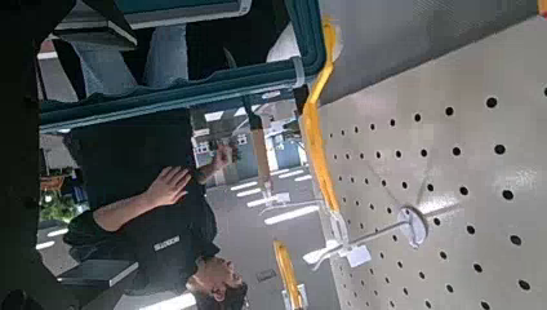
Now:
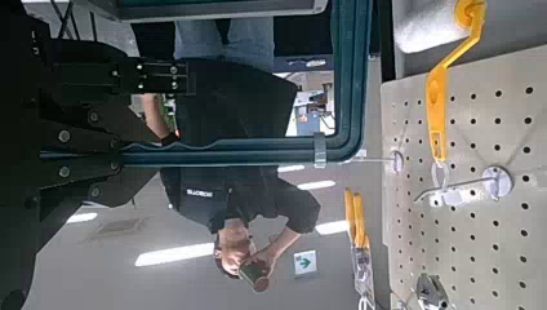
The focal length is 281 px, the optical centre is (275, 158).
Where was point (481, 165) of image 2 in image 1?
[396, 206]
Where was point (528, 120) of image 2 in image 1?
[424, 153]
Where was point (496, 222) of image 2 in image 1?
[421, 274]
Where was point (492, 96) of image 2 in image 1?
[387, 126]
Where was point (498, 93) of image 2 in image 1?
[392, 122]
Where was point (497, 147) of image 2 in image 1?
[404, 185]
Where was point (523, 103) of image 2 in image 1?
[415, 134]
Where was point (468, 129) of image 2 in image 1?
[376, 165]
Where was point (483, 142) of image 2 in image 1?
[391, 179]
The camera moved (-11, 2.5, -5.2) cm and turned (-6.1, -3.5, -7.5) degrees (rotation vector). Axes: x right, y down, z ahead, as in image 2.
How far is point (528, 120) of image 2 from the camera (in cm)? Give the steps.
Same point in image 1: (424, 153)
Lens distortion: small
Without the rotation = (424, 153) rotated by (6.1, 3.5, 7.5) degrees = (449, 144)
Shift in x = 449 − 528 = -79 px
Pixels from centre = 449 − 275 = 174 px
Depth = (focal length × move right − pixels from centre × move ahead) / shift = (281 × (-11) − 174 × (-5.2)) / (-79) = (-3091 − (-904.8)) / (-79) = -2186.2 / (-79) = 27.7 cm
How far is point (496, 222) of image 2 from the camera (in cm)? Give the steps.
Same point in image 1: (421, 274)
Lens distortion: small
Without the rotation = (421, 274) rotated by (6.1, 3.5, 7.5) degrees = (422, 262)
Shift in x = 422 − 496 = -74 px
Pixels from centre = 422 − 275 = 147 px
Depth = (focal length × move right − pixels from centre × move ahead) / shift = (281 × (-11) − 147 × (-5.2)) / (-74) = (-3091 − (-764.4)) / (-74) = -2326.6 / (-74) = 31.4 cm
